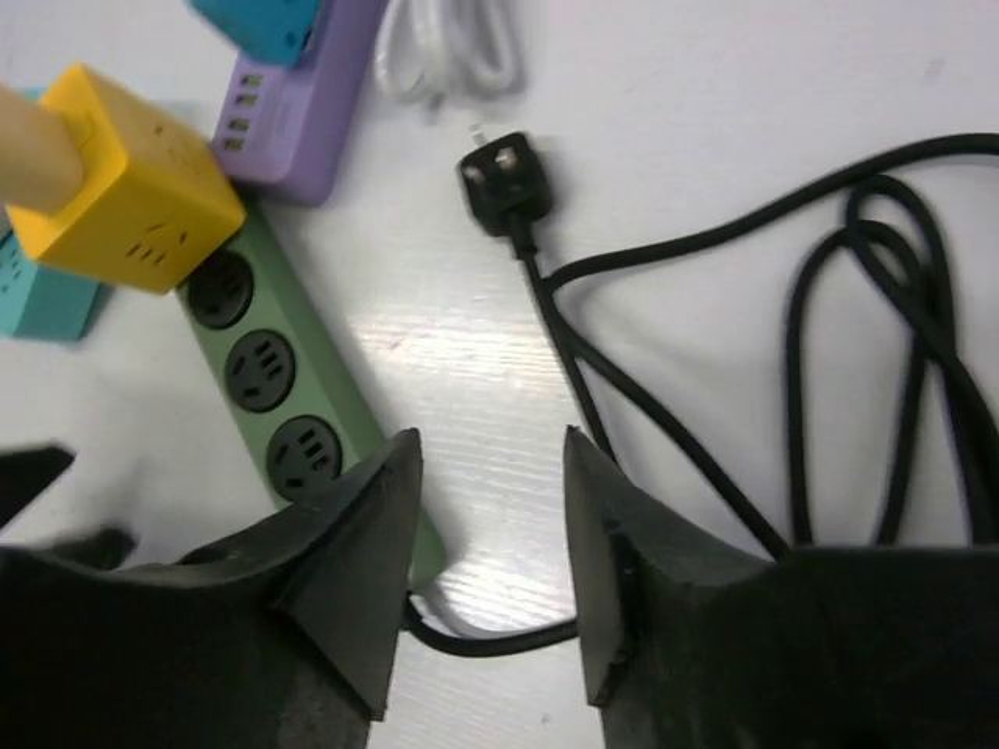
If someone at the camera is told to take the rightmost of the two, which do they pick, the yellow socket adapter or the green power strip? The green power strip.
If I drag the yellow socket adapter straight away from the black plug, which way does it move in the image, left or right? Left.
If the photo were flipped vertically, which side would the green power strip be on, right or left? Left.
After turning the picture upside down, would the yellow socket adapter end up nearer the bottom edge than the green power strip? Yes.
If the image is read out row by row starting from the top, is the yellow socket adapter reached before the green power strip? Yes.
